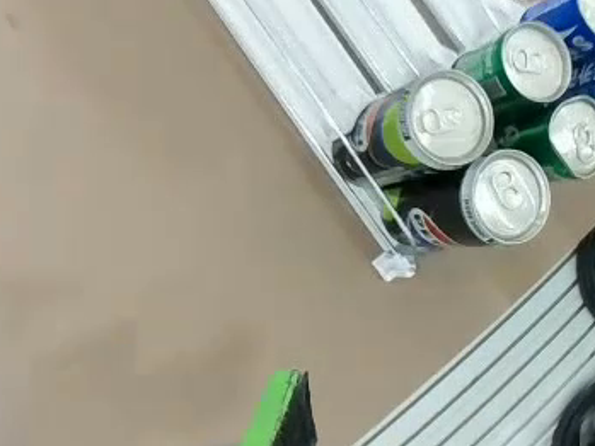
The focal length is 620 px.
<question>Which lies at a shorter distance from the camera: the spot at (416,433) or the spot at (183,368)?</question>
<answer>In the depth comparison of the spot at (416,433) and the spot at (183,368), the closer one is the spot at (183,368).</answer>
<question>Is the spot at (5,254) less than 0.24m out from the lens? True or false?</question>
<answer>False</answer>
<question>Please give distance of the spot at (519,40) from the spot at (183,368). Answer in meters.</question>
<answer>The direct distance between the spot at (519,40) and the spot at (183,368) works out to 0.314m.</answer>
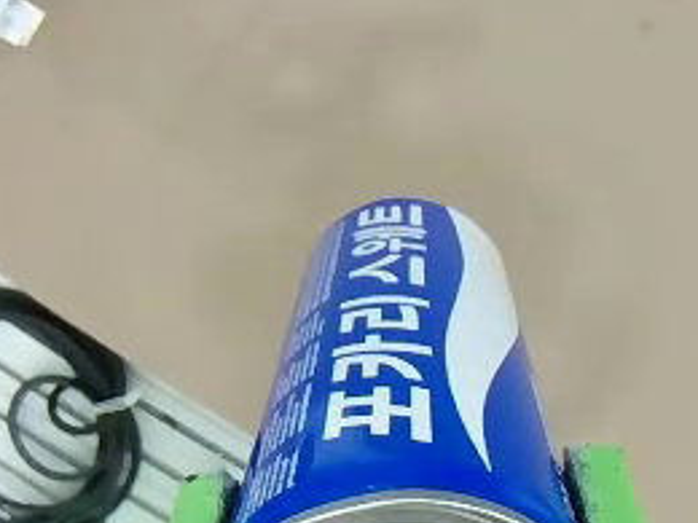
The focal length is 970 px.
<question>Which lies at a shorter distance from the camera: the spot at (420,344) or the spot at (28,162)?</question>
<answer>In the depth comparison of the spot at (420,344) and the spot at (28,162), the closer one is the spot at (420,344).</answer>
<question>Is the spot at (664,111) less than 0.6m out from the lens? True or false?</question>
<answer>True</answer>
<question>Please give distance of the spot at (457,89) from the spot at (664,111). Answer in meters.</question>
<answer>The direct distance between the spot at (457,89) and the spot at (664,111) works out to 0.097m.</answer>
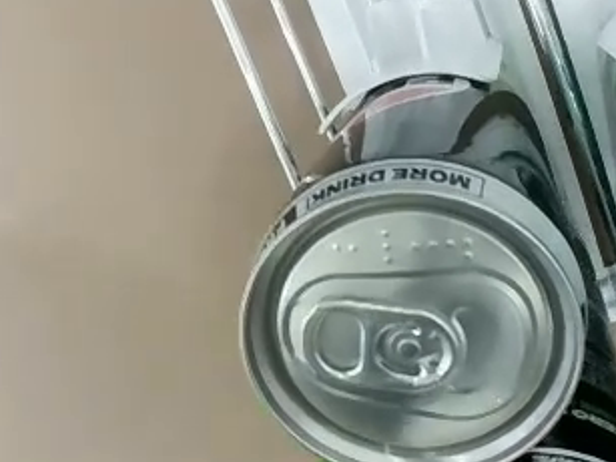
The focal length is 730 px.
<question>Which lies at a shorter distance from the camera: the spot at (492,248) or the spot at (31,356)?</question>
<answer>In the depth comparison of the spot at (492,248) and the spot at (31,356), the closer one is the spot at (492,248).</answer>
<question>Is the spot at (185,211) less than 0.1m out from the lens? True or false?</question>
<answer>False</answer>
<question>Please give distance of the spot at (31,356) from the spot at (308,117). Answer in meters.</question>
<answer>The direct distance between the spot at (31,356) and the spot at (308,117) works out to 0.184m.</answer>
